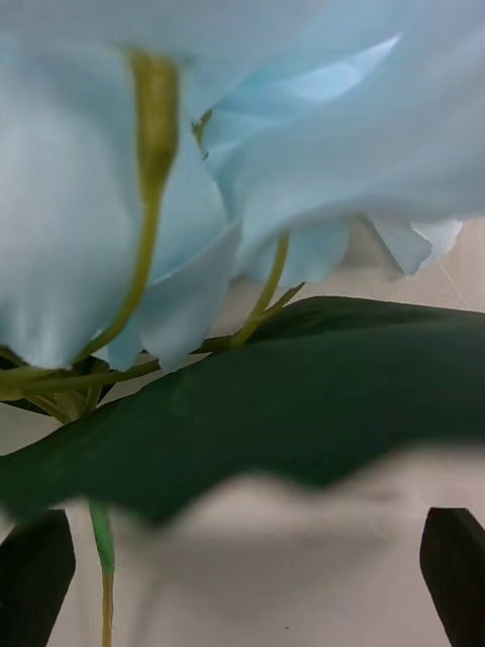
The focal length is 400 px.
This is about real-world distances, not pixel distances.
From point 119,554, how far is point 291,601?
5.7 cm

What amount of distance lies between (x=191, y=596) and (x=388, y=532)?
6.6cm

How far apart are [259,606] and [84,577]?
0.06 metres

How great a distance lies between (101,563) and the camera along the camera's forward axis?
0.13 meters

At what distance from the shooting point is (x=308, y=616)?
0.416 feet

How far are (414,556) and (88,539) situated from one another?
10.0 centimetres

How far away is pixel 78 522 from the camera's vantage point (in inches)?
4.81

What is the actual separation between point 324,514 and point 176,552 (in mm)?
48

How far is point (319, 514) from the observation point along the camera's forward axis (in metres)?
0.12

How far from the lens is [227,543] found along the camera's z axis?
0.397 feet

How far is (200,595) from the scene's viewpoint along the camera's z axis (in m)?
0.13

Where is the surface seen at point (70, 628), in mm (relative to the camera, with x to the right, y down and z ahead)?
(-57, 104, 135)

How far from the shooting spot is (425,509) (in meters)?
0.11

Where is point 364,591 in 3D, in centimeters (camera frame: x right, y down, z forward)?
(4.0, 8.3, 12.3)

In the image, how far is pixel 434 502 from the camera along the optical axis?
113mm

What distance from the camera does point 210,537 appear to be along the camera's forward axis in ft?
0.40

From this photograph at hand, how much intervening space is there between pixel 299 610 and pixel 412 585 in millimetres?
36

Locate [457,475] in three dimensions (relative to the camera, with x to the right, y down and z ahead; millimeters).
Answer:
(61, 42, 110)
